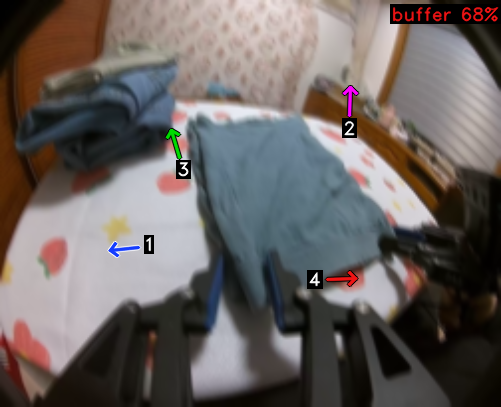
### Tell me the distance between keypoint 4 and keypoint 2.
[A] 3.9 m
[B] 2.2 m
[B]

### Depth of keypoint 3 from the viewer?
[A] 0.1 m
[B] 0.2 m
[B]

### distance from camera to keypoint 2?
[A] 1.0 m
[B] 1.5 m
[B]

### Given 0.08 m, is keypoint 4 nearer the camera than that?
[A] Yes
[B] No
[B]

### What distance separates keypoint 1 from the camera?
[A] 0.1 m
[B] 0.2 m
[A]

